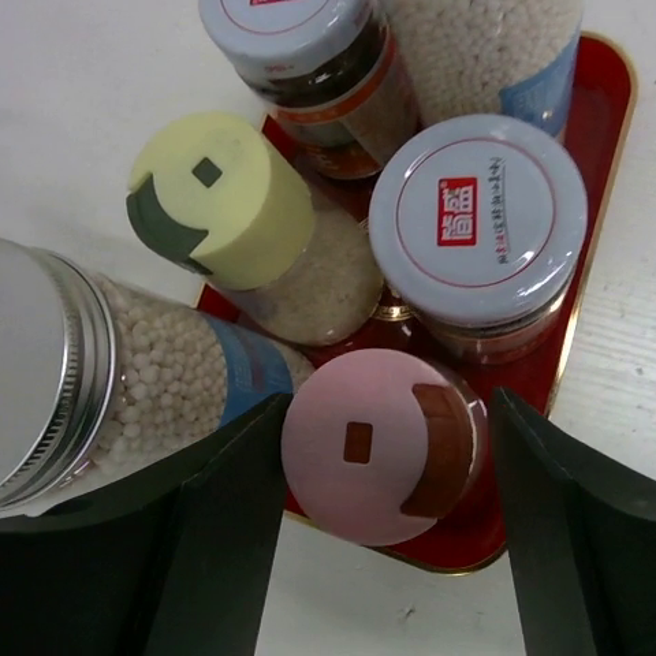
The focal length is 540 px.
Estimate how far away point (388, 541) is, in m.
0.11
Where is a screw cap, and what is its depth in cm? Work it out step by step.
Pixel: (32, 368)
Opposite edges: (44, 250), (44, 494)
Apparent size = 494 - 250 = 244 px
Physical size ≈ 5.2 cm
Depth = focal length * physical size / apparent size = 540 * 5.2 / 244 = 11.5 cm
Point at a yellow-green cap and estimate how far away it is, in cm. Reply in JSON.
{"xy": [230, 205], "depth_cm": 15.3}
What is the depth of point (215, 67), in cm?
30.1
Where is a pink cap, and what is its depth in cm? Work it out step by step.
Pixel: (366, 479)
Opposite edges: (321, 529), (438, 365)
Apparent size = sqrt((438 - 321)^2 + (529 - 365)^2) = 201 px
Physical size ≈ 4.3 cm
Depth = focal length * physical size / apparent size = 540 * 4.3 / 201 = 11.6 cm
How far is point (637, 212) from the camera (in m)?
0.24
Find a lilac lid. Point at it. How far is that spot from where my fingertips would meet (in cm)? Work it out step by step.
Where the fingertips would meet: at (391, 402), depth ≈ 14.9 cm
Lilac lid: at (479, 219), depth ≈ 15.0 cm
Ahead = object depth - fingertip depth = 15.0 - 14.9 = 0.1 cm
Right of the fingertips ≈ 2.4 cm
Down from the fingertips ≈ -5.1 cm
Straight-line distance = sqrt(ahead^2 + right^2 + down^2) = sqrt(0.1^2 + 2.4^2 + (-5.1)^2) = 5.6 cm
